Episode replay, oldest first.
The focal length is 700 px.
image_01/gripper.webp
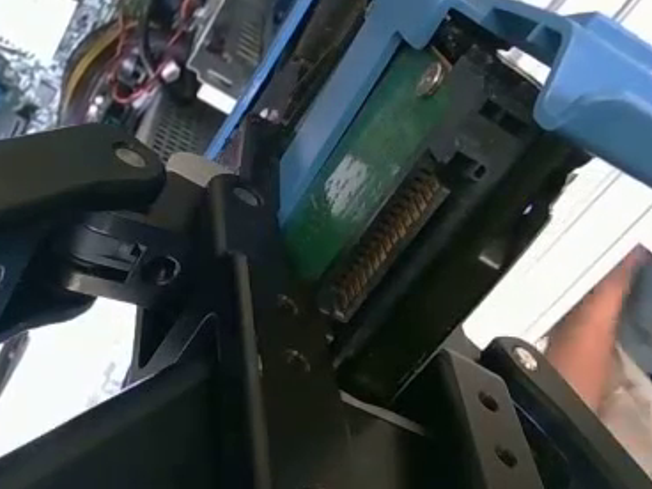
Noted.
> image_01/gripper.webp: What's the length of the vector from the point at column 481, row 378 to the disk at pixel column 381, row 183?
3.2cm
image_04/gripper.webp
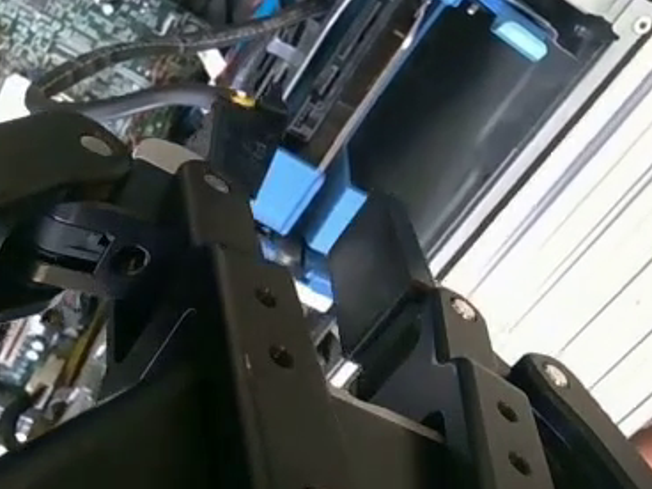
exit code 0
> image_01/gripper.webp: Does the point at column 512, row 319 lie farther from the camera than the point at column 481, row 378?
yes
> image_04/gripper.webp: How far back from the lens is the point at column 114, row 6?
33.0cm
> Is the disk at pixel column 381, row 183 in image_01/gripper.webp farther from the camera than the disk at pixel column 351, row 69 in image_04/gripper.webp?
no
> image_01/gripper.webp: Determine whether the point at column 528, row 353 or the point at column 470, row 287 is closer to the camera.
the point at column 470, row 287
